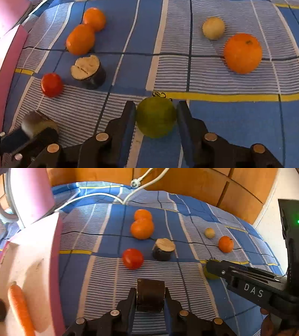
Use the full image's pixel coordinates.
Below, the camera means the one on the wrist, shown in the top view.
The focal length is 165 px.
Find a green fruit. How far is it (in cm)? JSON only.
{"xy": [157, 120], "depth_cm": 11.5}
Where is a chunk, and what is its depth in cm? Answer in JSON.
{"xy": [38, 126], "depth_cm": 11.2}
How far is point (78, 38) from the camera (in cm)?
18.3
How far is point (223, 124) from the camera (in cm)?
12.4
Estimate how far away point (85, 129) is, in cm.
14.0
